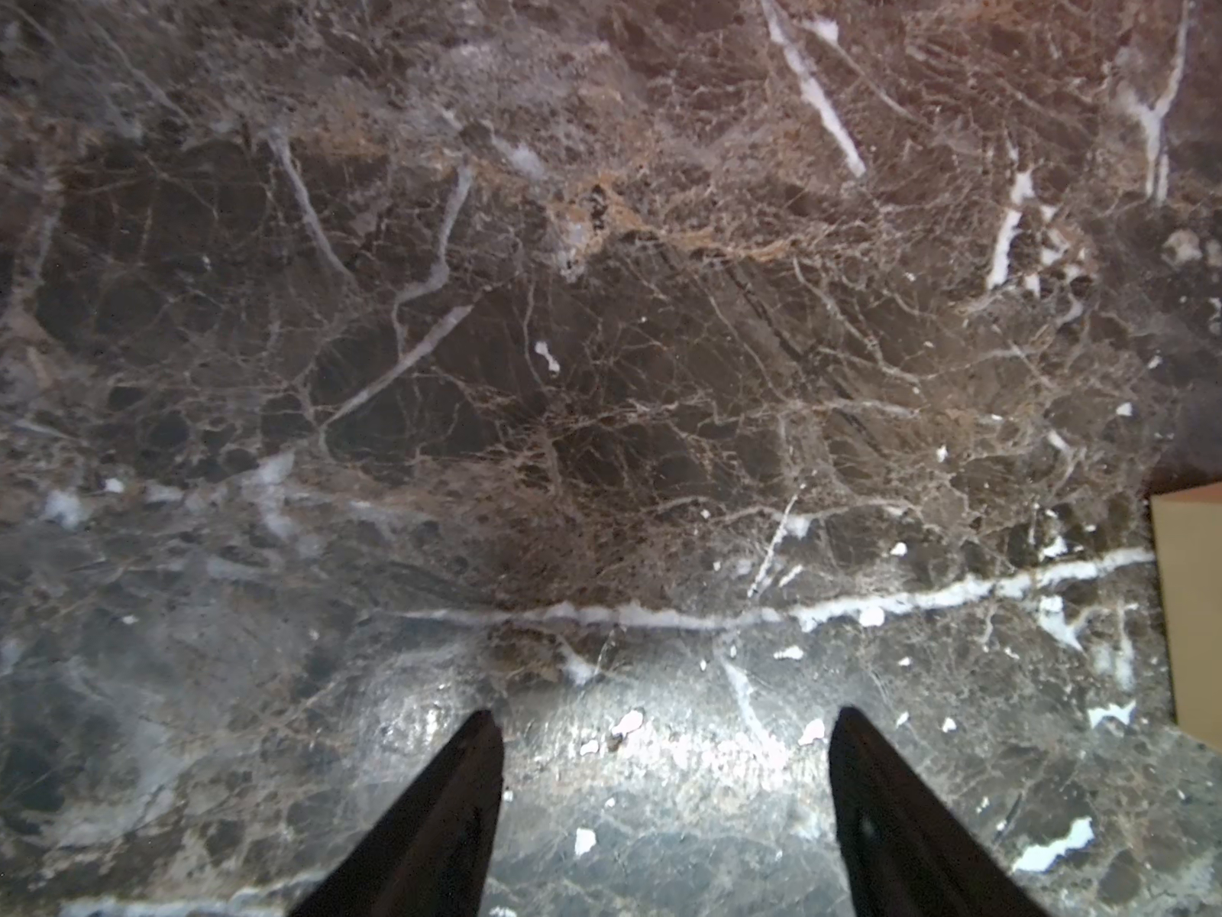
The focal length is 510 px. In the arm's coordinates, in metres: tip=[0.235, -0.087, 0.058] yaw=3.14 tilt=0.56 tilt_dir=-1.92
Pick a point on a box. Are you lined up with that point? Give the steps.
Box: pixel (1211, 526)
Spot straight below the gripper: (625, 651)
Error right in the picture ≈ 0.178 m
Error up in the picture ≈ 0.029 m
Picture right, in the arm's axes = (cos(yaw), sin(yaw)) = (cos(3.14), sin(3.14)) = (-1.000, 0.002)
Picture up, in the arm's axes = (-sin(yaw), cos(yaw)) = (-0.002, -1.000)
Move = error right · picture right + error up · picture up = 0.178 · (-1.000, 0.002) + 0.029 · (-0.002, -1.000) = (-0.178, -0.029) m
Target = tip + move = (0.235, -0.087) + (-0.178, -0.029) = (0.057, -0.116) m
Length of the move = √((-0.178)² + (-0.029)²) = 0.180 m
Lined up (within 0.02 m)? 0.180 ≥ 0.02, so no
